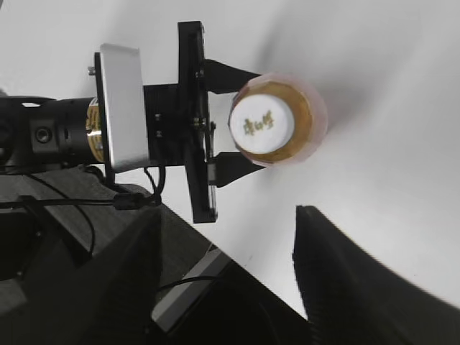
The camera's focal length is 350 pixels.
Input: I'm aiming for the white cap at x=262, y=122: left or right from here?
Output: right
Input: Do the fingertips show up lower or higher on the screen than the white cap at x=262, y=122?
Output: lower
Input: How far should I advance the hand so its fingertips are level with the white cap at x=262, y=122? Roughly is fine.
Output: 8 centimetres
